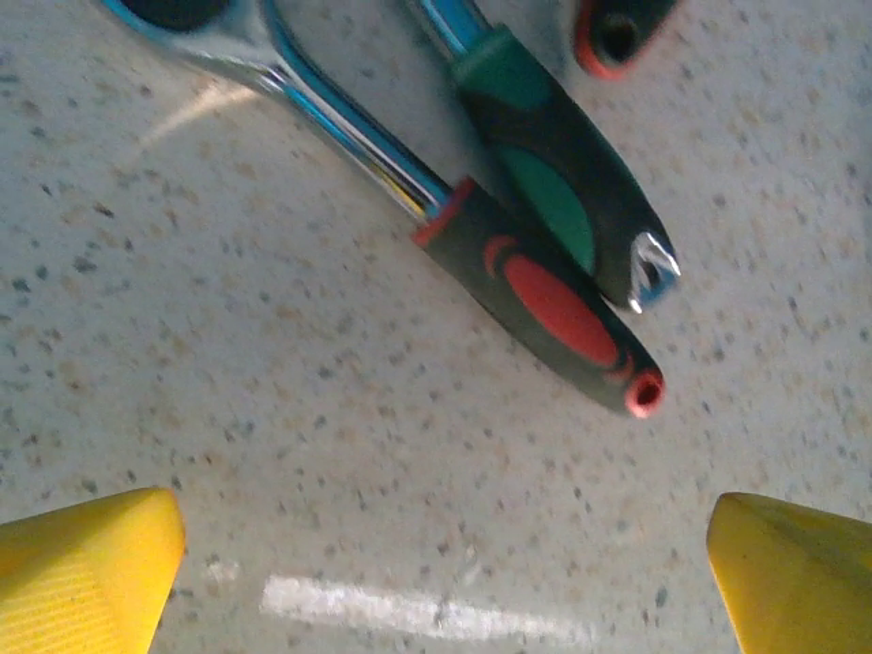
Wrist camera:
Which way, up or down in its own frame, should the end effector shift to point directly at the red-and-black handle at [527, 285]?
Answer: up
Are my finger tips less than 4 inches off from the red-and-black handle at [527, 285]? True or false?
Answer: true
